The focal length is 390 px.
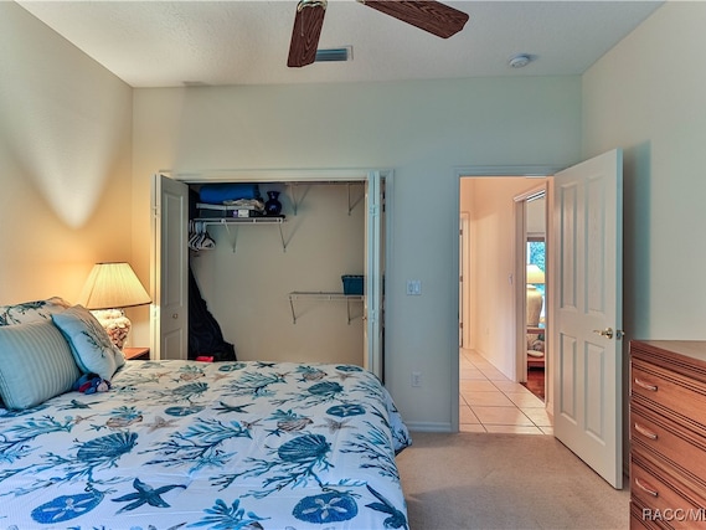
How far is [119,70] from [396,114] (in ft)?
6.97

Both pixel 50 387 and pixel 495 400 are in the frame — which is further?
pixel 495 400

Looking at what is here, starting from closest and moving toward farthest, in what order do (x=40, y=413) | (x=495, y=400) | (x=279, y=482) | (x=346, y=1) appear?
(x=279, y=482)
(x=40, y=413)
(x=346, y=1)
(x=495, y=400)

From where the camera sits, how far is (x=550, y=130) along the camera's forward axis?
3.06 m

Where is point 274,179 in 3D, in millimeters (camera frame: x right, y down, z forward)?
(-641, -698, 3144)

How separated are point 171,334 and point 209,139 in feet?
5.28

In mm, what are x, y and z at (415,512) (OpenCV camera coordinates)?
(324, 1303, 2066)

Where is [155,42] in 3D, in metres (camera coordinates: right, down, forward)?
(-1.28, -1.44, 2.47)

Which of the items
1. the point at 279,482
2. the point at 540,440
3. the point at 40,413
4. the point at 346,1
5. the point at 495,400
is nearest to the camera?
the point at 279,482

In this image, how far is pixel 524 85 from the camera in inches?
121

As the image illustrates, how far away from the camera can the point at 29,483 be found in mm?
986

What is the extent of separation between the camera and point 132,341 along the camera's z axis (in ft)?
10.5

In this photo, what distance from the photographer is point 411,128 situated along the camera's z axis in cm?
311

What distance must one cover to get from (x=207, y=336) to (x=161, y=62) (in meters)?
2.40

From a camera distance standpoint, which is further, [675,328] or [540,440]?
[540,440]

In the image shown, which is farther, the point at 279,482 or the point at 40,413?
the point at 40,413

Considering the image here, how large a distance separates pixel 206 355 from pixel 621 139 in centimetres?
374

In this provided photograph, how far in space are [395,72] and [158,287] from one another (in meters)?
2.39

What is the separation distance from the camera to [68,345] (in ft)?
5.86

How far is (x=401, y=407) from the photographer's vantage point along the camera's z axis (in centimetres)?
309

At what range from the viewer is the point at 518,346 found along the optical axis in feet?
14.5

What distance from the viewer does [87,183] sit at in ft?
8.76

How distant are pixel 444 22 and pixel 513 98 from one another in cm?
171
